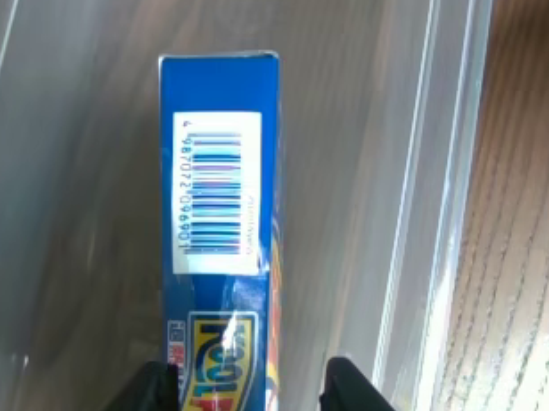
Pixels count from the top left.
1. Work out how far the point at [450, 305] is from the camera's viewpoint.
226 millimetres.
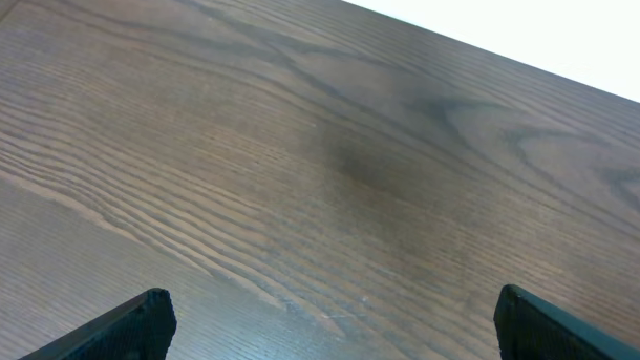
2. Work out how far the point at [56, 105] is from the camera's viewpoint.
374 millimetres.
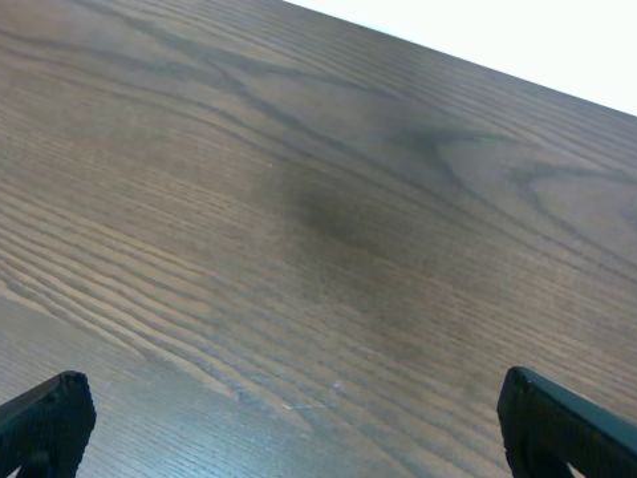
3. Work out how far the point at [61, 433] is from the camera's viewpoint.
81 millimetres.
